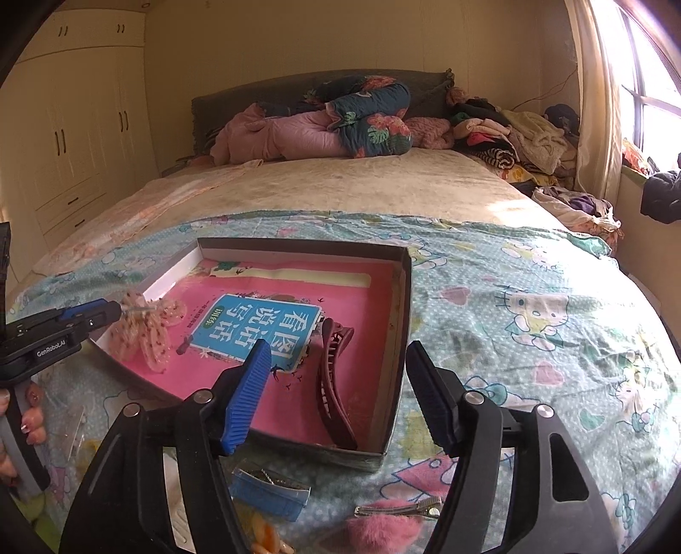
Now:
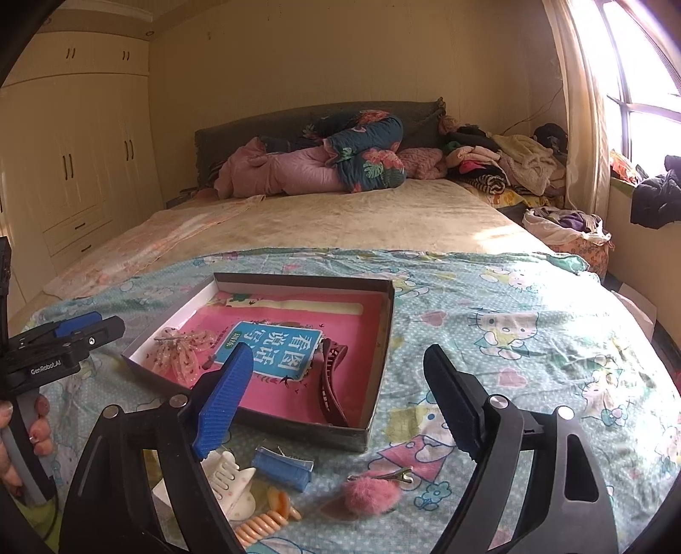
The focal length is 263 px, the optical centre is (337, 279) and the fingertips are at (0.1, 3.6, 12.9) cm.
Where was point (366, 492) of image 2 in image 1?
[380, 534]
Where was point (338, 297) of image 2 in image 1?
[340, 265]
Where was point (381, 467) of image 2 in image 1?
[397, 491]
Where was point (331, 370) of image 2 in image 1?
[333, 362]
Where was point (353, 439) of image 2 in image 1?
[363, 462]
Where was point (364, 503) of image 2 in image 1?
[377, 547]
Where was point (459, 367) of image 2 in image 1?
[490, 358]
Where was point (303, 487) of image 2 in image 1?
[296, 516]
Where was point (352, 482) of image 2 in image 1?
[362, 519]
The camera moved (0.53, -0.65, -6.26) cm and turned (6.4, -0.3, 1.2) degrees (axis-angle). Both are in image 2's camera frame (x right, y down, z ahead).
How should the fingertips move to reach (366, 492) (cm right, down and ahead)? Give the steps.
Same point in image 1: (380, 534)
Lens distortion: too large to triangulate
Depth by eye: about 12.9 cm
Right of the camera: about 1.9 cm
Down from the camera: about 13.9 cm
Offset = (right, down, depth) - fingertips = (1.9, 13.9, 12.9) - (0.1, 3.6, 12.9) = (1.8, 10.3, 0.0) cm
Is that point where the fingertips would close? no
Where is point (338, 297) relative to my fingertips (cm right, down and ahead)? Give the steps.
Same point in image 1: (340, 265)
Lens distortion: small
With the camera's turn undone = (340, 265) rotated by (-6.4, 0.3, -1.2) degrees = (341, 294)
Parallax in x = 341 - 338 = 3 px, too small to triangulate
Depth by eye: about 37.4 cm
Right of the camera = (x - centre x) * depth / focal length = (338 - 337) * 37.4 / 263 = 0.1 cm
Down from the camera = (y - centre y) * depth / focal length = (297 - 279) * 37.4 / 263 = 2.6 cm
Offset = (right, down, depth) - fingertips = (0.1, 2.6, 37.4) - (0.1, 3.6, 12.9) = (0.0, -1.0, 24.5) cm
Is that point where the fingertips would close? no
